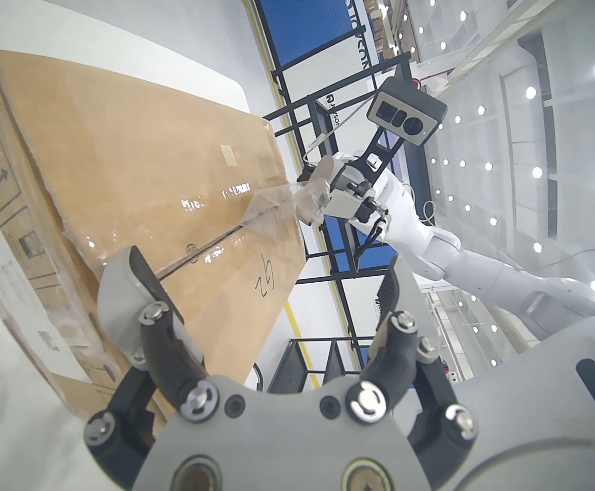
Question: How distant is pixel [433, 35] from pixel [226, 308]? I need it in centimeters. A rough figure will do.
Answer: 602

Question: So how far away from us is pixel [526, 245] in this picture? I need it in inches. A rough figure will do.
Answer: 152

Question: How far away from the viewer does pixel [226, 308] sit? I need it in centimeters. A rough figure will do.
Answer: 18

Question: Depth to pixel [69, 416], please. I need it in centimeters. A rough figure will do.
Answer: 19

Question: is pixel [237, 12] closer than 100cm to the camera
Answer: no

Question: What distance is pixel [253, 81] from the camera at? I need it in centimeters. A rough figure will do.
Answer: 214

